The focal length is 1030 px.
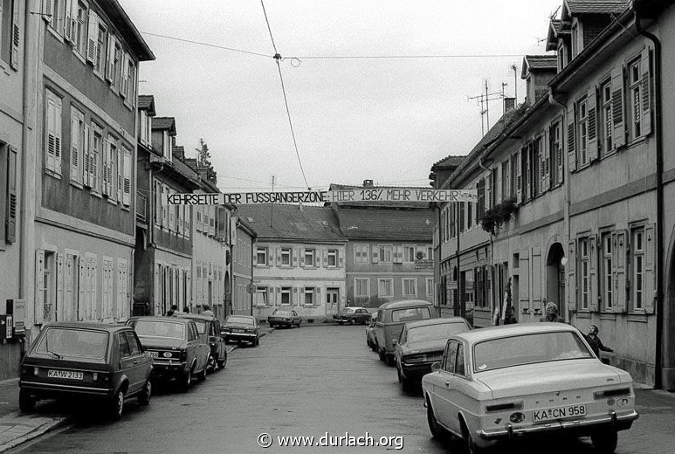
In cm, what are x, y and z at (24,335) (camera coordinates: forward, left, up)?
(2217, 675, -235)

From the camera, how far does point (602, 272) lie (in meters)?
23.8

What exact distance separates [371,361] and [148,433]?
68.4 feet

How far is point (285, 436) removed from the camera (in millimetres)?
13606

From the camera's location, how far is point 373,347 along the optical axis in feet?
141

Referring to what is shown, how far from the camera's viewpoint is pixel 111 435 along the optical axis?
14033 millimetres

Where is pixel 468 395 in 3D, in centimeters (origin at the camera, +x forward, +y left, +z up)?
(1079, -137, -177)

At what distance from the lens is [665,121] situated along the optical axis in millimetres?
19295

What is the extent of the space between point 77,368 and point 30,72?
383 inches

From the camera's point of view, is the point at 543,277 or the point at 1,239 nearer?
the point at 1,239

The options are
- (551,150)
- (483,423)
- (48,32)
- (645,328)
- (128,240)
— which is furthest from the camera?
(128,240)

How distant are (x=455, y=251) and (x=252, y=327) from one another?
37.5ft

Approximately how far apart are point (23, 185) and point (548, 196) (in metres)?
14.6

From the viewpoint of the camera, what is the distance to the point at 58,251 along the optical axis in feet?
84.5

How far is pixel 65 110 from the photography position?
2623cm

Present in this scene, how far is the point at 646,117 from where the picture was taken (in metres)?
20.3

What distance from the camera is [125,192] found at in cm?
3406

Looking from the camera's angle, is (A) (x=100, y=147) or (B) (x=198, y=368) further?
(A) (x=100, y=147)

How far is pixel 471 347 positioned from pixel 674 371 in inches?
348

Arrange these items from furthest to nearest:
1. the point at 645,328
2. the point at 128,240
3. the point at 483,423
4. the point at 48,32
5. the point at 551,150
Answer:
the point at 128,240
the point at 551,150
the point at 48,32
the point at 645,328
the point at 483,423

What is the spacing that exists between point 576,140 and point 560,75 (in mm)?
1694

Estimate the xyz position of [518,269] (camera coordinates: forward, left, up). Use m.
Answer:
(34.65, -6.09, -1.43)

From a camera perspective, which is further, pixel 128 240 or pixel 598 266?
pixel 128 240
